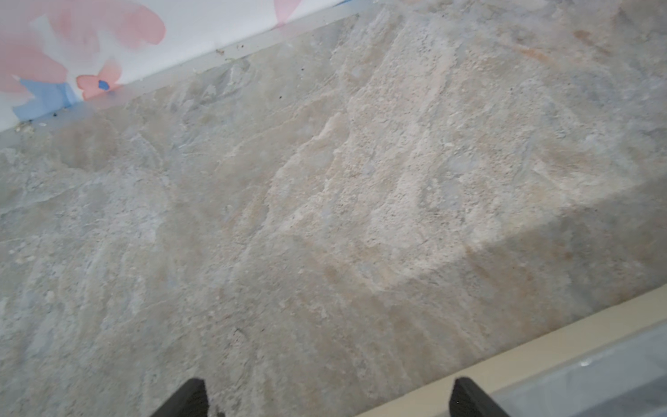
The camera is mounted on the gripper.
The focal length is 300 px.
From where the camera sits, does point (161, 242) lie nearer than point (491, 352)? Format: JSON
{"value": false}

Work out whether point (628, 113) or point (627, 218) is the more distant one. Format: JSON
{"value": "point (628, 113)"}

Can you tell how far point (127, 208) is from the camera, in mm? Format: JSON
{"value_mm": 199}

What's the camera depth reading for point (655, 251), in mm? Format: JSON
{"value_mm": 170}

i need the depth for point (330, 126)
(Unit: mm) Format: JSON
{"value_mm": 215}

